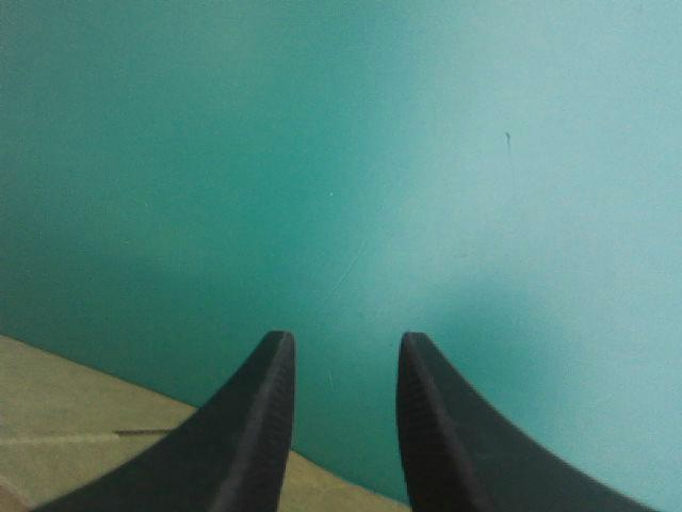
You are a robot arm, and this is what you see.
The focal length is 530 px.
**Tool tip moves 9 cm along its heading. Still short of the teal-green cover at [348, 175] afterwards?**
Yes

